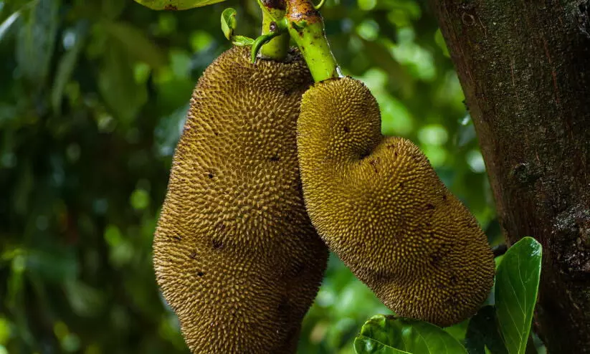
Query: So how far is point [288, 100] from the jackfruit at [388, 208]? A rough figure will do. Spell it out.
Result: twenty-five centimetres
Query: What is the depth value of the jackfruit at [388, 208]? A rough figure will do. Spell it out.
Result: one hundred twenty-two centimetres
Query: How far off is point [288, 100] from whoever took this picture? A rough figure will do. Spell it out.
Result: one hundred thirty-eight centimetres
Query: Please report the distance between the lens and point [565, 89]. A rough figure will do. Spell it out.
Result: one hundred twenty-two centimetres
